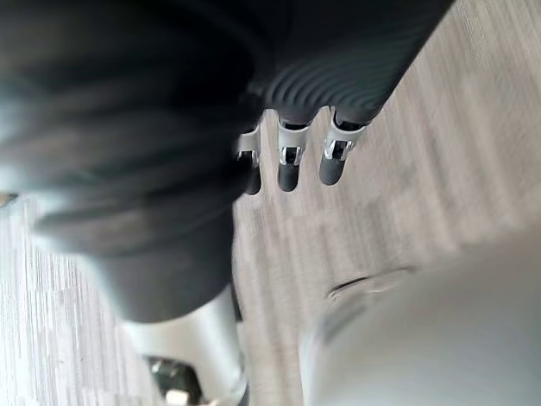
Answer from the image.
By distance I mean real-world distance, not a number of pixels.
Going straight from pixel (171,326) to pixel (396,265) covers 54 cm.
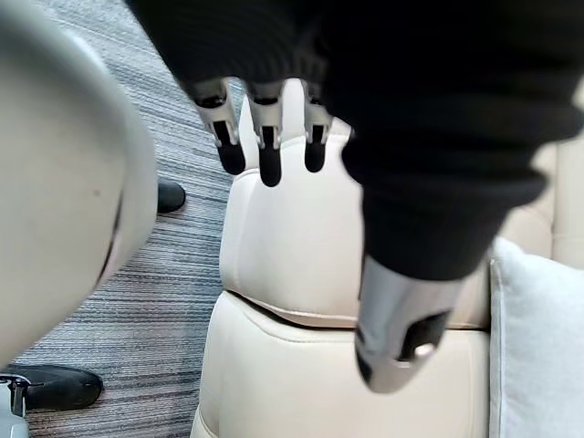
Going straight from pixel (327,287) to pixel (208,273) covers 40 cm.
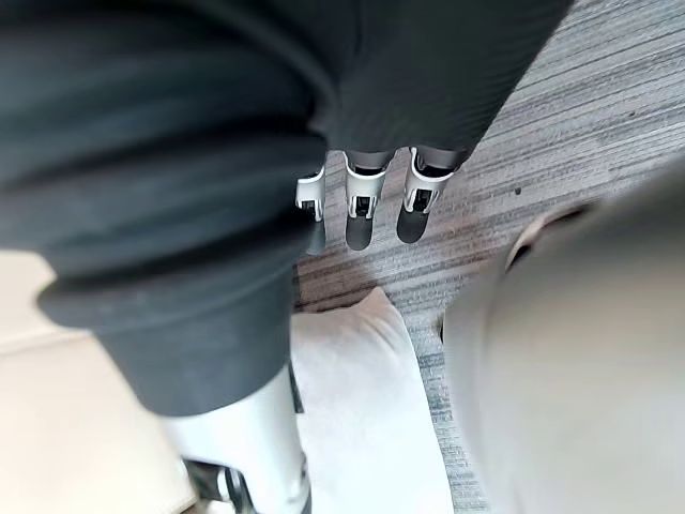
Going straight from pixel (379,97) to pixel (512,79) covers 3 cm.
